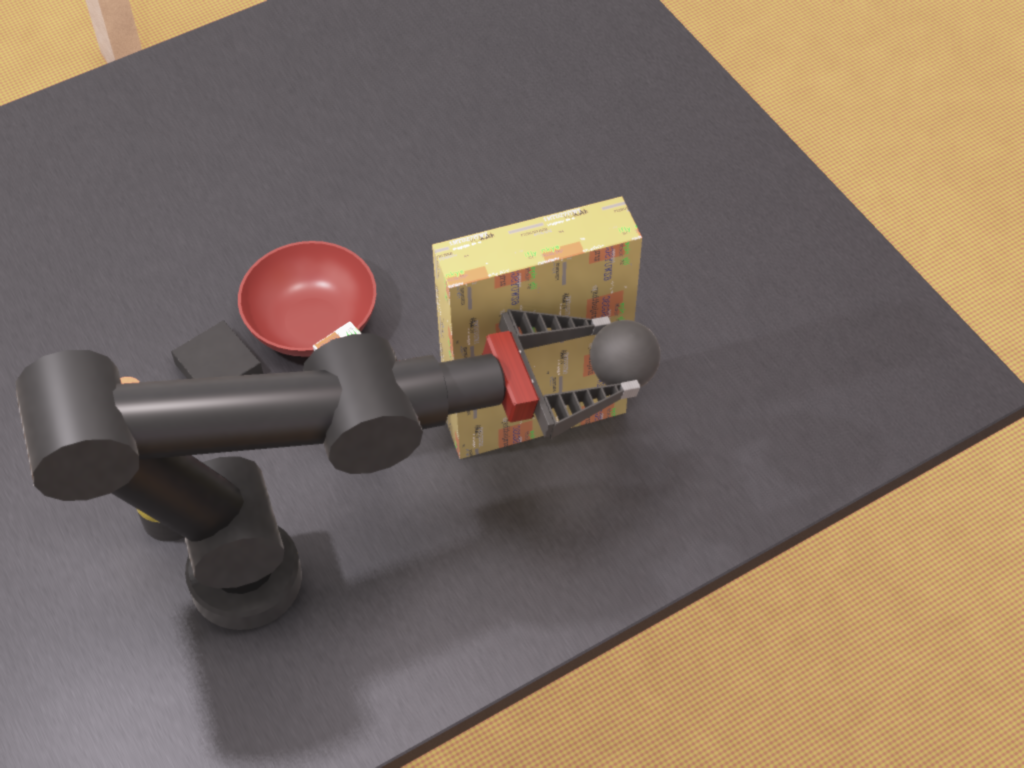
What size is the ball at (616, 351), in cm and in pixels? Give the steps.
Real span ≈ 6.5 cm
Opposite edges: (590, 350), (660, 354)
Span in pixels = √((660 − 590)² + (354 − 350)²) = 70 px
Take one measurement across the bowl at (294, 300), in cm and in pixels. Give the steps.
Real span ≈ 15.0 cm
Opposite edges: (245, 324), (367, 267)
Span in pixels = √((367 − 245)² + (324 − 267)²) = 135 px
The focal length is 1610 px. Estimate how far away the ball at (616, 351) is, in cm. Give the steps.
Depth = focal length × real span ÷ span in pixels = 1610 × 6.5 ÷ 70 = 149.5 cm
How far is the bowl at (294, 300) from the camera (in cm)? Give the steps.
Depth = focal length × real span ÷ span in pixels = 1610 × 15.0 ÷ 135 = 178.9 cm
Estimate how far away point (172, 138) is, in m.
1.965
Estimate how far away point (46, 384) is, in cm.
130.2
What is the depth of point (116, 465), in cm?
131.1
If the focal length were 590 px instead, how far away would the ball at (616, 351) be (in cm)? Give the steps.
Depth = focal length × real span ÷ span in pixels = 590 × 6.5 ÷ 70 = 54.8 cm
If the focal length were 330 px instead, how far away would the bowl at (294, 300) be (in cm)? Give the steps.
Depth = focal length × real span ÷ span in pixels = 330 × 15.0 ÷ 135 = 36.7 cm
